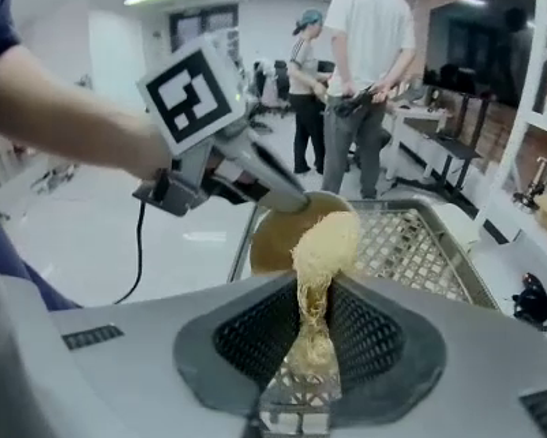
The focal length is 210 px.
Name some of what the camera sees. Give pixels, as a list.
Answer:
- yellow sponge (319, 253)

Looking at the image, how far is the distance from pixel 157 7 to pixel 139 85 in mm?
5260

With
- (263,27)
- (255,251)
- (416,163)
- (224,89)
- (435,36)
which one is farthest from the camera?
(263,27)

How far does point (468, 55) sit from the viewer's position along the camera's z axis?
66.1 cm

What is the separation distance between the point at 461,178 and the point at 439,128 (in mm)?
622

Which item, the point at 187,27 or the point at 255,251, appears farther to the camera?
the point at 187,27

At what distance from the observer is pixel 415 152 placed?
197.9 cm

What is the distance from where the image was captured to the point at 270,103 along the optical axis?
275.6 centimetres

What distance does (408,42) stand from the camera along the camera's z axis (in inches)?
26.73

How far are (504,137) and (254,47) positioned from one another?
4.585 meters

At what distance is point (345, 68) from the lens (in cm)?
83.8

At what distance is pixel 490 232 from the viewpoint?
43.81 inches

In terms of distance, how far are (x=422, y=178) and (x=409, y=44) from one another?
56.70 inches

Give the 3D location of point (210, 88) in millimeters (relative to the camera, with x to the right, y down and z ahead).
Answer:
(-46, -86, 122)

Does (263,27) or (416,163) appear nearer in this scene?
(416,163)

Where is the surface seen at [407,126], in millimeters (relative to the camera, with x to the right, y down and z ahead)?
(1645, -1097, 2029)

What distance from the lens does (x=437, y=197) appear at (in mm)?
1486

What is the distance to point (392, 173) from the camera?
5.634 feet
